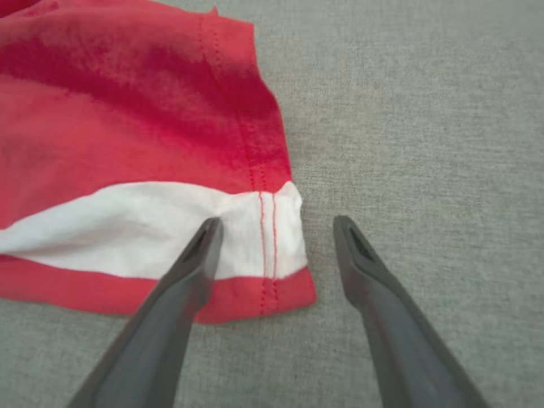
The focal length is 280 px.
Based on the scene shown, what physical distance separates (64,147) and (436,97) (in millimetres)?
170

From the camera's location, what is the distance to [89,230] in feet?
0.34

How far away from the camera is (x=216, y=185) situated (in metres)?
0.12

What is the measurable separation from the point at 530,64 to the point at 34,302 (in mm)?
266

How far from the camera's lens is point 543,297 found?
8.9 cm

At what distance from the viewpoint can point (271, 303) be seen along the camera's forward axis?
94 mm

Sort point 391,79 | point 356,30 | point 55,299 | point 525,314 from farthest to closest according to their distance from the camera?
point 356,30 → point 391,79 → point 55,299 → point 525,314

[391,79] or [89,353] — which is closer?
[89,353]

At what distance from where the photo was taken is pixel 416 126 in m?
0.13

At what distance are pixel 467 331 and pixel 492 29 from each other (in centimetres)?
17.5

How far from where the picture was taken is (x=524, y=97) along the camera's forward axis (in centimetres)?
13.0

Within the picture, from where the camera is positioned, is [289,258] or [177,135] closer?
[289,258]

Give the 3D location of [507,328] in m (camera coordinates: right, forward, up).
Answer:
(0.074, 0.087, -0.039)

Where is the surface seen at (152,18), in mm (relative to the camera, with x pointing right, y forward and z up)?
(-43, 98, 67)

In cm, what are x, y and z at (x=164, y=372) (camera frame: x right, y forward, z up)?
(-2.4, 6.2, -3.7)

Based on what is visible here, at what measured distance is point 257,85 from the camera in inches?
4.01

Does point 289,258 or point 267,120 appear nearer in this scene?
point 289,258

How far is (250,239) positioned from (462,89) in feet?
0.42

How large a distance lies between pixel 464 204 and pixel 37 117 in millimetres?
186

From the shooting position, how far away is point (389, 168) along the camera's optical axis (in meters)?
0.12

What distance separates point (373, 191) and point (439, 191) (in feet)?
0.08

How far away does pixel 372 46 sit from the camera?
165 mm

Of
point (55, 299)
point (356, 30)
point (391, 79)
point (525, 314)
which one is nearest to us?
point (525, 314)
